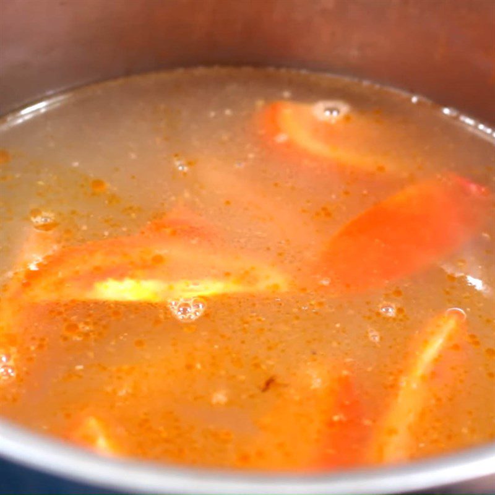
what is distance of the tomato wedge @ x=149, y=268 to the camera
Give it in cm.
Looks like 30.0 cm.
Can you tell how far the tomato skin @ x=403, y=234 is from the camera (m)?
0.313 m from the camera.
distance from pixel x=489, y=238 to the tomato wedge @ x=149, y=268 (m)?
Roughly 0.089 m in a straight line.
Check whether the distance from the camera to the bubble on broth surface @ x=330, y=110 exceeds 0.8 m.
No.
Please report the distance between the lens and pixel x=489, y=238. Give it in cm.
It's 31.6 cm away.
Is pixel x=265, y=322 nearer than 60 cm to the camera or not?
Yes.
